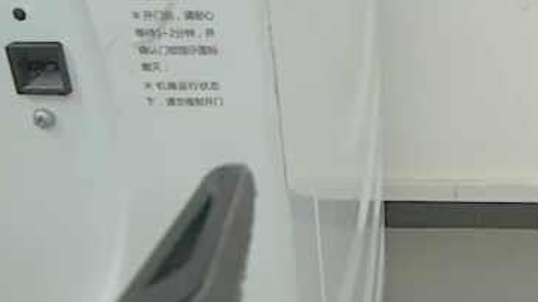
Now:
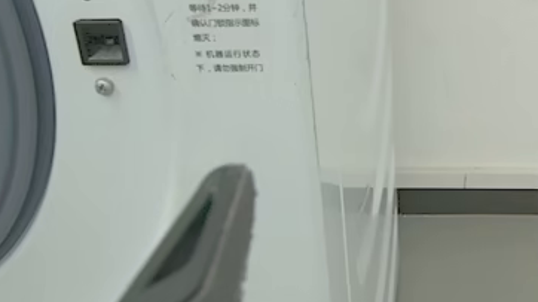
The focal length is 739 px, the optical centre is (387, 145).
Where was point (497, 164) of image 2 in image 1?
[491, 174]
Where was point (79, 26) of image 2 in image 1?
[13, 49]
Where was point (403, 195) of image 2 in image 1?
[391, 208]
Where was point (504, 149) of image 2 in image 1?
[499, 158]
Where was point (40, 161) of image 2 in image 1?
out of view
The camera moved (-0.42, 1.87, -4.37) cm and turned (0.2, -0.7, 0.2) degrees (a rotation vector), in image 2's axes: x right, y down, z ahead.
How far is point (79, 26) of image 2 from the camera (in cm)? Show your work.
Same point in image 1: (13, 49)
Lens distortion: small
With the camera's turn undone = (13, 49) rotated by (-0.2, 0.7, -0.2) degrees = (24, 53)
Parallax in x = 24 − 79 = -55 px
Pixels from centre = 24 − 387 = -363 px
Depth = (focal length × move right − pixels from centre × move ahead) ÷ parallax = (739 × (-0.42) − (-363) × (-4.37)) ÷ (-55) = (-310.38 − 1586.31) ÷ (-55) = -1896.69 ÷ (-55) = 34.5 cm
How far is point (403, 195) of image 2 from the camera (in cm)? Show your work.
Same point in image 1: (391, 208)
Lens distortion: small
With the camera's turn undone = (391, 208) rotated by (-0.2, 0.7, -0.2) degrees = (400, 211)
Parallax in y = 211 − 195 = 16 px
Pixels from centre = 211 − 145 = 66 px
Depth = (focal length × move down − pixels from centre × move ahead) ÷ parallax = (739 × 1.87 − 66 × (-4.37)) ÷ 16 = (1381.93 − (-288.42)) ÷ 16 = 1670.35 ÷ 16 = 104.4 cm
